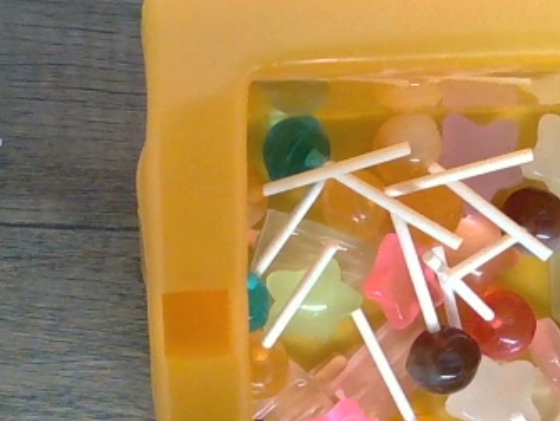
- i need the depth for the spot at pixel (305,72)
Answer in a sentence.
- The image puts the spot at pixel (305,72) at a depth of 7 cm.
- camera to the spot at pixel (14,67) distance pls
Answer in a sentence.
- The camera's distance to the spot at pixel (14,67) comes out to 13 cm.
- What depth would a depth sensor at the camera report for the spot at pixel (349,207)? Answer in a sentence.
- The spot at pixel (349,207) lies at roughly 14 cm from the camera.
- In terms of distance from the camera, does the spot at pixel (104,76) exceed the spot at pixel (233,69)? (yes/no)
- yes
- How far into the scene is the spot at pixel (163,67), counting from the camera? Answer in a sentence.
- The distance from the camera to the spot at pixel (163,67) is 6 cm.
